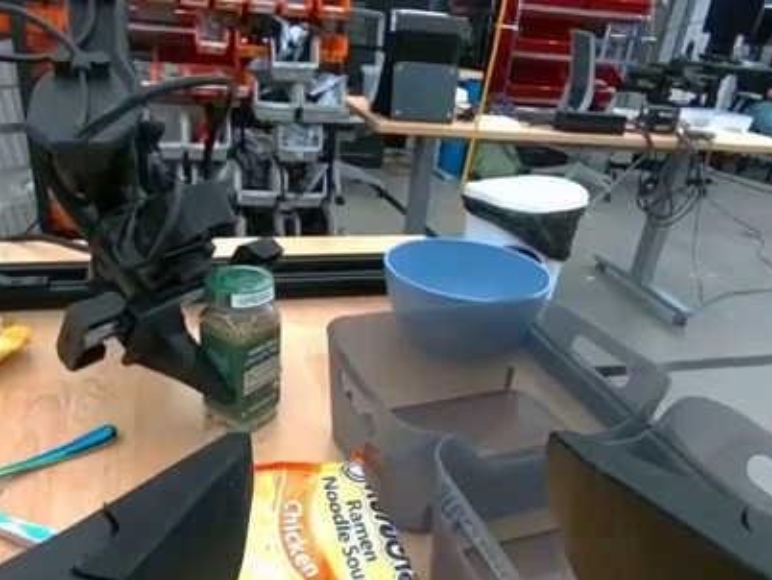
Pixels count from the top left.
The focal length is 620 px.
If the gripper moved sideways into the green-lidded spice jar at (242, 325), which side of the gripper, left or right, would lead into the contact, as the camera sees it?

left

Hooking the green lid at (239, 285) and towing it leftward across the picture would take it which way, away from the centre or toward the centre?

away from the centre

Someone facing the camera is told to glance toward the green-lidded spice jar at (242, 325). With 12 o'clock straight ahead, should they glance nearer 3 o'clock or 9 o'clock?

3 o'clock

